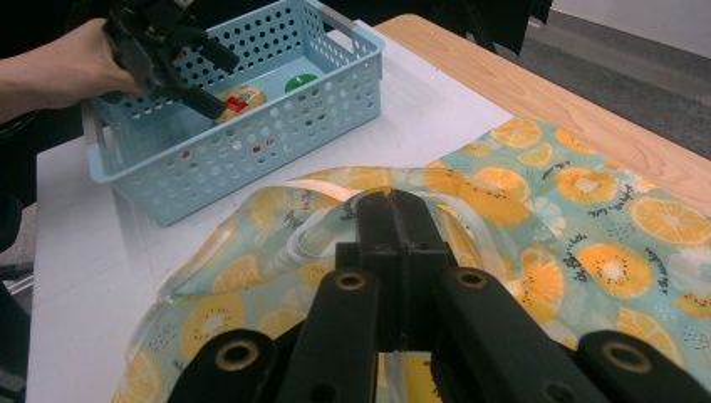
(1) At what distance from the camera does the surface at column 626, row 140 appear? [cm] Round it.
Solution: around 37 cm
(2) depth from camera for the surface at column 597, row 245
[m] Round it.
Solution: around 0.28 m
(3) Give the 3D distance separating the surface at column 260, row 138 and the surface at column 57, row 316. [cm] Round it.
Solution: around 24 cm
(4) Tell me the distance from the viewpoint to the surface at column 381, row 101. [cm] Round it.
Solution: around 44 cm
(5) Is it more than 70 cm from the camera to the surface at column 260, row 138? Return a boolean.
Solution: false
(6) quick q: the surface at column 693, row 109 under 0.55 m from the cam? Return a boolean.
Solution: false
